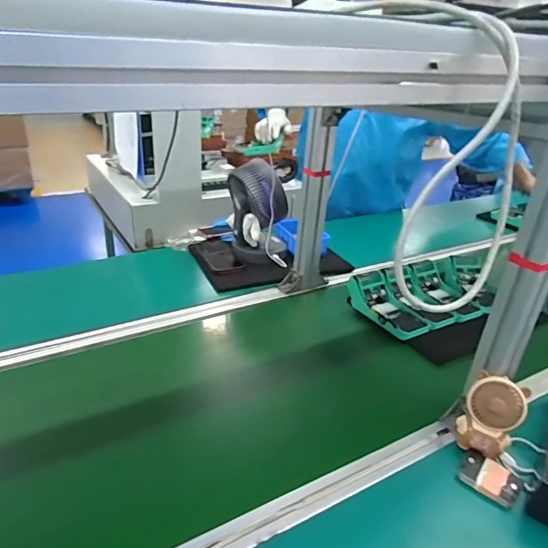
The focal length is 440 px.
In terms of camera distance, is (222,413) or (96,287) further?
(96,287)

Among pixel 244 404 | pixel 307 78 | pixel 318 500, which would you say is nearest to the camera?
pixel 307 78

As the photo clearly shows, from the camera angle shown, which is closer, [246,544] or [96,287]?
[246,544]

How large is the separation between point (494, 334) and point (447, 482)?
0.673ft

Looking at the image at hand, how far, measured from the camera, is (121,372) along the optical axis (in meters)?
0.817

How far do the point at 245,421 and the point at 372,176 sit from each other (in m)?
0.881

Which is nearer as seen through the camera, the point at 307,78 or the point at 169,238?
the point at 307,78

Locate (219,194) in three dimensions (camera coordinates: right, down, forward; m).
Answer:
(-0.149, -0.216, 1.199)

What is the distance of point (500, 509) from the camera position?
0.543m

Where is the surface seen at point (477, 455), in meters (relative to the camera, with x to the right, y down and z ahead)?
(0.267, 0.238, 0.592)

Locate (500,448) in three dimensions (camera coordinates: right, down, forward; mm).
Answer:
(292, 226, 586)

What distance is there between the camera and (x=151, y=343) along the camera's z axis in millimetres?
842

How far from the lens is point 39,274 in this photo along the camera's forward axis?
116.5 centimetres

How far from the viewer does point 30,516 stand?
584 millimetres

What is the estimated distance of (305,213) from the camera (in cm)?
92.6

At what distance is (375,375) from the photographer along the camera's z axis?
0.803 metres

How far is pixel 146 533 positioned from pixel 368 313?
21.16 inches

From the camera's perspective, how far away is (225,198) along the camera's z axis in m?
1.199

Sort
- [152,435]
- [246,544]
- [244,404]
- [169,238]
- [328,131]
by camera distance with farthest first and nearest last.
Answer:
[169,238] → [328,131] → [244,404] → [152,435] → [246,544]

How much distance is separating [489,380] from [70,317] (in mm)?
1061

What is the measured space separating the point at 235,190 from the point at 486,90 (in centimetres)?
68.9

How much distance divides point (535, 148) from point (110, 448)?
686 millimetres

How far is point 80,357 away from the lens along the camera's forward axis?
2.572 feet
